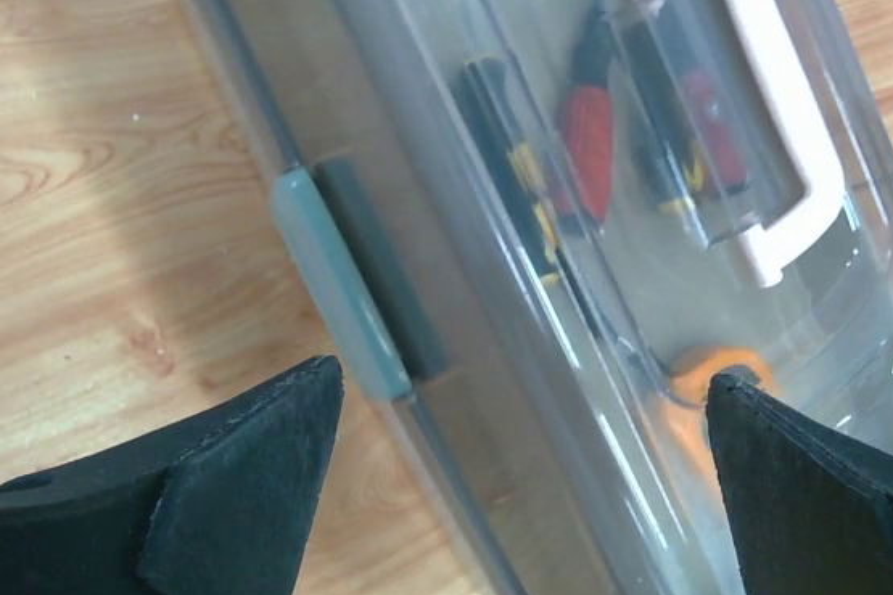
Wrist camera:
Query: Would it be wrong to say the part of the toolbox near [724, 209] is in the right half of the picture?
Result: no
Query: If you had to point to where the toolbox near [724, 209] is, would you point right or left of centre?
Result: right
